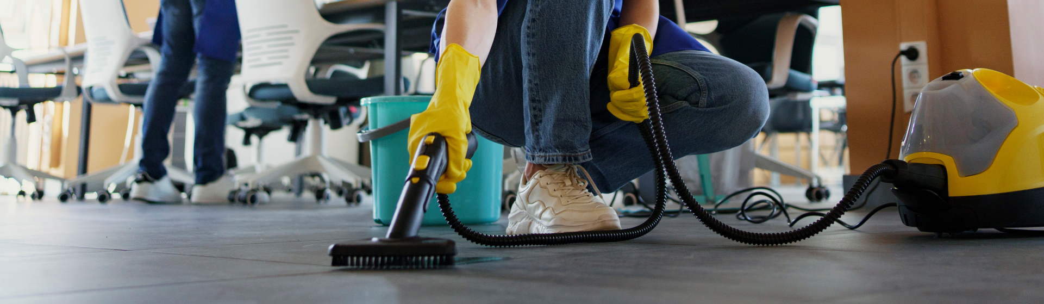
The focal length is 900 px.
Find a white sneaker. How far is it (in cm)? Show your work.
Location: (558, 204)
Edge pixels: (512, 205), (615, 210)
Span in the image = sqrt((615 - 512)^2 + (210 - 205)^2) = 103 px
True span ≈ 22.3 cm
Distance from the camera = focal length * true span / span in the image = 900 * 22.3 / 103 = 194.9 cm
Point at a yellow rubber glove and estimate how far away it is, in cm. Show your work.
Location: (449, 113)
Edge pixels: (441, 192), (456, 44)
Span in the image = sqrt((456 - 441)^2 + (192 - 44)^2) = 149 px
True span ≈ 27.0 cm
Distance from the camera = focal length * true span / span in the image = 900 * 27.0 / 149 = 163.1 cm
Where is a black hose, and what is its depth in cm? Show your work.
Location: (675, 179)
Edge pixels: (441, 198), (892, 169)
Span in the image = sqrt((892 - 441)^2 + (198 - 169)^2) = 452 px
True span ≈ 91.1 cm
Distance from the camera = focal length * true span / span in the image = 900 * 91.1 / 452 = 181.4 cm
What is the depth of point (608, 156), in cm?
220.0
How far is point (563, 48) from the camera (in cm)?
187.6
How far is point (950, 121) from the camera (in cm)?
190.4
